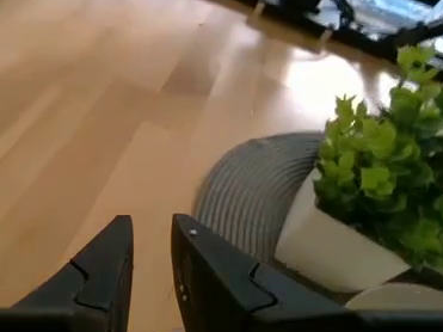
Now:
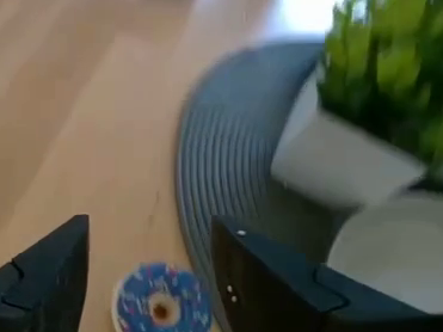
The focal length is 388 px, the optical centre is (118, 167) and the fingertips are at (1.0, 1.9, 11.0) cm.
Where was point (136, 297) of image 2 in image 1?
out of view
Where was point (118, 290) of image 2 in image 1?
out of view
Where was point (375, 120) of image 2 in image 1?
[363, 220]
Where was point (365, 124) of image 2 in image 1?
[355, 224]
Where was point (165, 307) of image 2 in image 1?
out of view
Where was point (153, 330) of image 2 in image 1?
out of view
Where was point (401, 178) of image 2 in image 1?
[390, 270]
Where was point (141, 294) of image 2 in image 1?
out of view
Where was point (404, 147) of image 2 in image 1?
[389, 246]
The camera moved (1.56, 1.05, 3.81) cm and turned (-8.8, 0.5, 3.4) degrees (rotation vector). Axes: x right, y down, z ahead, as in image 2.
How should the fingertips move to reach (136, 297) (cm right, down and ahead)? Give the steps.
Match in image 1: out of view, so can't triangulate
Depth by eye ~ 18.5 cm
Right of the camera = (x - centre x) * depth / focal length = (136 - 118) * 18.5 / 388 = 0.9 cm
Down from the camera = (y - centre y) * depth / focal length = (297 - 167) * 18.5 / 388 = 6.2 cm
From the fingertips = (right, down, depth) - fingertips = (0.9, 6.2, 18.5) - (1.0, 1.9, 11.0) = (-0.1, 4.3, 7.5) cm
Between the fingers? no
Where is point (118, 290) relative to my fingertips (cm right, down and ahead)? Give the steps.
Match in image 1: out of view, so can't triangulate
Depth by eye ~ 18.6 cm
Right of the camera = (x - centre x) * depth / focal length = (118 - 118) * 18.6 / 388 = 0.0 cm
Down from the camera = (y - centre y) * depth / focal length = (290 - 167) * 18.6 / 388 = 5.9 cm
From the fingertips = (right, down, depth) - fingertips = (0.0, 5.9, 18.6) - (1.0, 1.9, 11.0) = (-1.0, 4.0, 7.6) cm
Between the fingers? no
